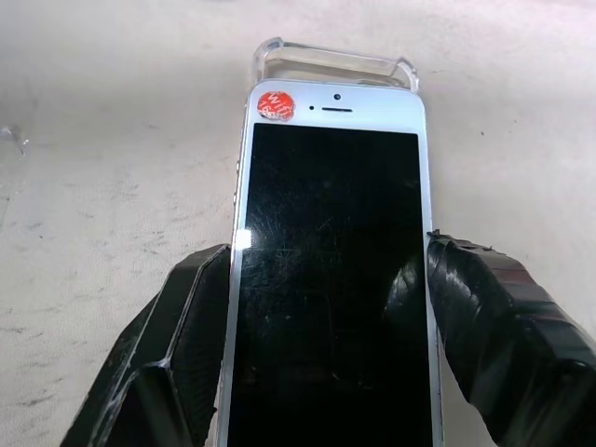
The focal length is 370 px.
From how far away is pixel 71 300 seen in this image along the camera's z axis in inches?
3.94

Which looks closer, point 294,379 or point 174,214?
point 294,379

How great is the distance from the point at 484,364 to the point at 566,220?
94mm

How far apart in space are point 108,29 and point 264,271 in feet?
0.329

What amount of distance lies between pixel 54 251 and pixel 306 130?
0.080m

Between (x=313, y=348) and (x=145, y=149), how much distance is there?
0.257 feet

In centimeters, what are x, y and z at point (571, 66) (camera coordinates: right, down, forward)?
(11.8, -6.6, 15.4)

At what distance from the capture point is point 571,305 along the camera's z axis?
0.123 m

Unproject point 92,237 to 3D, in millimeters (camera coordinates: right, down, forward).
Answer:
(-58, 4, 106)

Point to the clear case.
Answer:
[334,62]

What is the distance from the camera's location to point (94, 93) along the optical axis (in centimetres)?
11.8

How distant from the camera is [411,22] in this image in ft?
0.481

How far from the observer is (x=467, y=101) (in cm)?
14.1

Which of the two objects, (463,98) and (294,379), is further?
(463,98)

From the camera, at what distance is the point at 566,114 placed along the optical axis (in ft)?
0.482

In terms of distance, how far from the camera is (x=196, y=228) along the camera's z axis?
11.1cm

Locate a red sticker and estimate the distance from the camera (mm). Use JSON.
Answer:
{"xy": [275, 104], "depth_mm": 111}

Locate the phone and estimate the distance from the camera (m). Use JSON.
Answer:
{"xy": [328, 280], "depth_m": 0.097}

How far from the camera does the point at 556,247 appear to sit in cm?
12.8

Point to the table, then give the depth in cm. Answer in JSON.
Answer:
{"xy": [113, 140], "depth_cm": 11.4}

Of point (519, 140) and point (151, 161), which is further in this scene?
point (519, 140)
